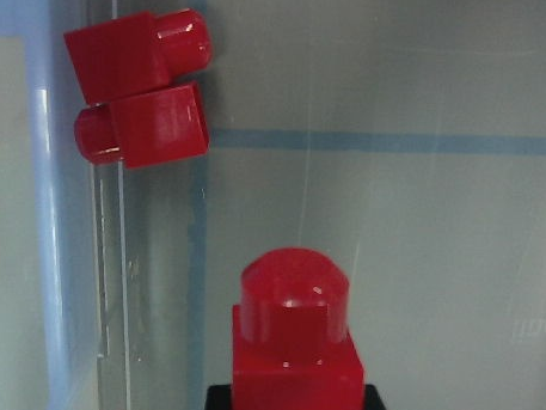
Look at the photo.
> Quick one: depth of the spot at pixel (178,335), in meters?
about 0.347 m
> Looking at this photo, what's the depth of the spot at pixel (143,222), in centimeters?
about 32.1 cm
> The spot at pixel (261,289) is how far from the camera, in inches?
about 5.4 in
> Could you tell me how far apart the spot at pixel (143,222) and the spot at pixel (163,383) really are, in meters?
about 0.110 m
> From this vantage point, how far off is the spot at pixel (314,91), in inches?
about 12.1 in
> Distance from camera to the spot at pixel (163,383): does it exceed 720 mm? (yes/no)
no
